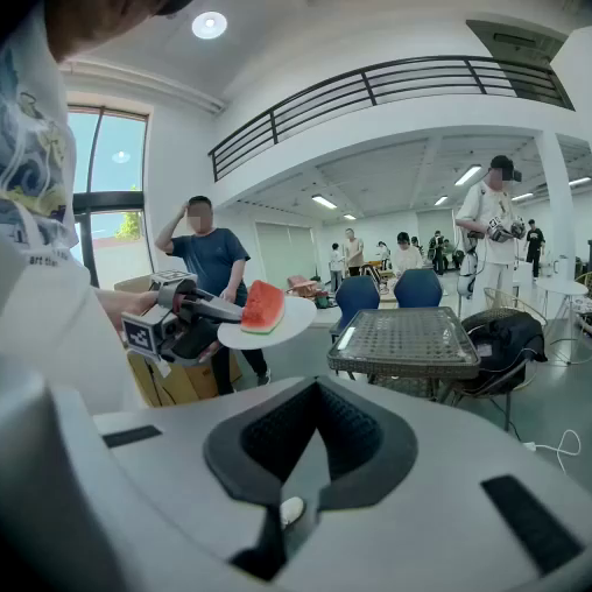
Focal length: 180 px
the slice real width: 6 cm
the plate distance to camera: 27 cm
